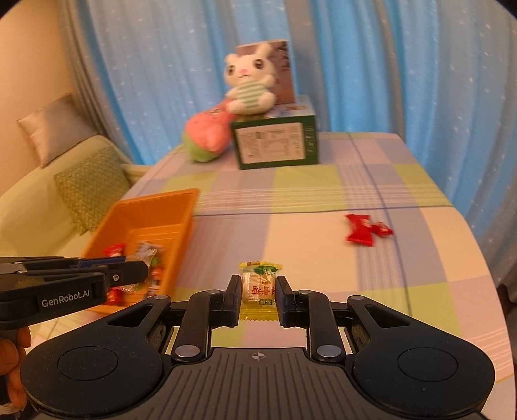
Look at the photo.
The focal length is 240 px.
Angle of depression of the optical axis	38 degrees
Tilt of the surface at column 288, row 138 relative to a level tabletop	86 degrees
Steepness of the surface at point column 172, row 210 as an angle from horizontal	74 degrees
